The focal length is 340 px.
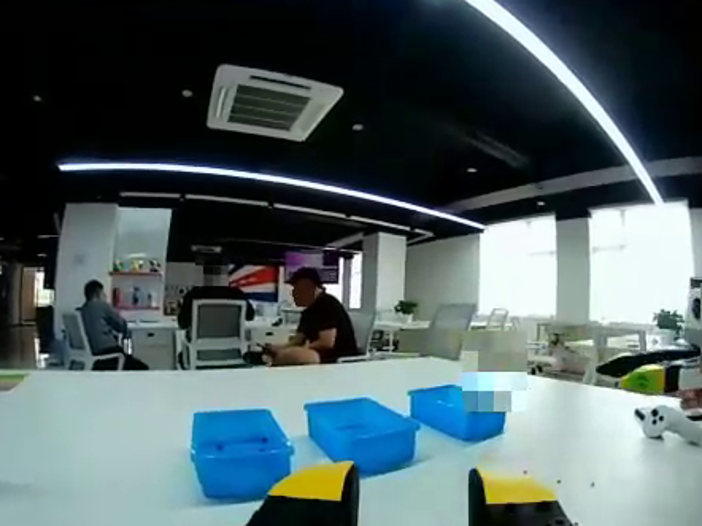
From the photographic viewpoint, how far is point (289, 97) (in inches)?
90.05

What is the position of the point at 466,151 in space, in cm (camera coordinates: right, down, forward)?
(121.9, -127.3, 343.3)

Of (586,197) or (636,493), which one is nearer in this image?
(636,493)

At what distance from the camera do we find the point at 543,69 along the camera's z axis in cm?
179.4

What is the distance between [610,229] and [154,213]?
241.17 inches

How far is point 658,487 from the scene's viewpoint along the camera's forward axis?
0.207 meters

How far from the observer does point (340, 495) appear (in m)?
0.081

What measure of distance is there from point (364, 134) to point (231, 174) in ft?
5.313

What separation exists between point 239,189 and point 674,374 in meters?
5.049

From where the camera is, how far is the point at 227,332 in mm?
2505

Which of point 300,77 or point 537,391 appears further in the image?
point 300,77

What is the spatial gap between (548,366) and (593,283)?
143.4 cm

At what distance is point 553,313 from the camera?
424.6 cm

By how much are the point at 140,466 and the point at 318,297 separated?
83.26 inches

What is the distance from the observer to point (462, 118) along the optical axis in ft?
9.169

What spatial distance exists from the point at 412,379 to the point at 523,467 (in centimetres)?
60.9

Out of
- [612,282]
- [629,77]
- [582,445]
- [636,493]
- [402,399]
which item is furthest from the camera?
[612,282]

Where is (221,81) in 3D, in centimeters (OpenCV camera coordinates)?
(-95.0, -130.1, 200.5)

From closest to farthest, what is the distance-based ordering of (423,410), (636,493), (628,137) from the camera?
(636,493), (423,410), (628,137)

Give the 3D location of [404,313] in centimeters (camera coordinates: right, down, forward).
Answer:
(74.2, 70.9, 460.1)

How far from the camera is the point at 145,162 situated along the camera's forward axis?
3.229 meters

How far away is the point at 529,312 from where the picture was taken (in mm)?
4551

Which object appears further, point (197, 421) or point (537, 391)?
point (537, 391)
